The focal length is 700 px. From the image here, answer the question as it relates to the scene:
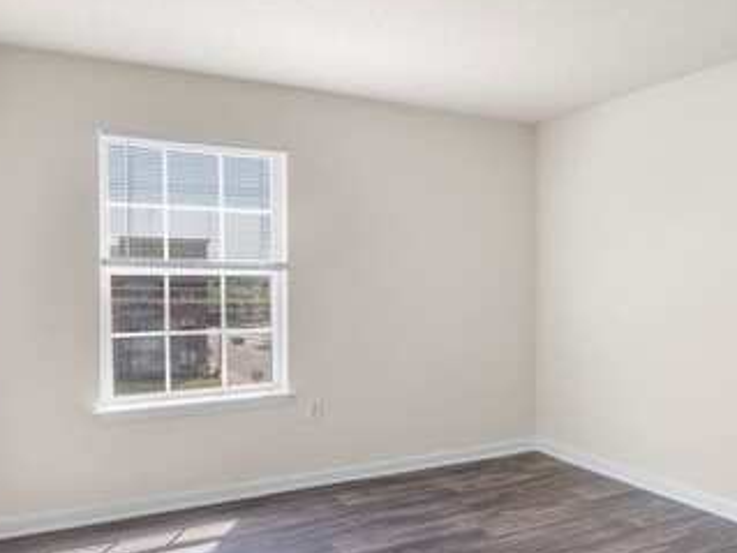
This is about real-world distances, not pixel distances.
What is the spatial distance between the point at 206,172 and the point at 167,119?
37 centimetres

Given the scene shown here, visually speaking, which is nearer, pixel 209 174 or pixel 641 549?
pixel 641 549

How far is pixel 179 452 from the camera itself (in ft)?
14.1

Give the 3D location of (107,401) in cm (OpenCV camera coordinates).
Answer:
(-139, 68, 420)

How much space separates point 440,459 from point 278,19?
3.05 m

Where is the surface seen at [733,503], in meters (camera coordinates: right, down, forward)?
(2.00, 1.25, 3.59)

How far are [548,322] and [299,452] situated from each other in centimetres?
201

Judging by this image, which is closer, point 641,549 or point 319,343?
point 641,549

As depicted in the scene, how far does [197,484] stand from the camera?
14.2 ft

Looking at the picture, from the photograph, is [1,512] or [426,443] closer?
[1,512]

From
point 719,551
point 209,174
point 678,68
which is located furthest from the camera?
point 209,174

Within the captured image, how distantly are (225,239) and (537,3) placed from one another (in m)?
2.35

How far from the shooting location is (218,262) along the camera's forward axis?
4.42m

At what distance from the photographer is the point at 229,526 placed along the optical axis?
3.94 m

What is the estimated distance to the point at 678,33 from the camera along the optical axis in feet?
10.7

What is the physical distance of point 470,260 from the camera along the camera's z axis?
5075 mm

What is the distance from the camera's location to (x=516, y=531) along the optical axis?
3631 millimetres

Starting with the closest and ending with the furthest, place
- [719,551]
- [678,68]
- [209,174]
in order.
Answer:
[719,551] → [678,68] → [209,174]

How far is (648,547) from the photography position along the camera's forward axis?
3.30 meters

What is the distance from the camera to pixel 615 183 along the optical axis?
4472 mm

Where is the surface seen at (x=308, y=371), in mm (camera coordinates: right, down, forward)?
(-348, 598, 4604)

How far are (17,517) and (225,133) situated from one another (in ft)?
7.59

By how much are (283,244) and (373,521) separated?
1765 millimetres
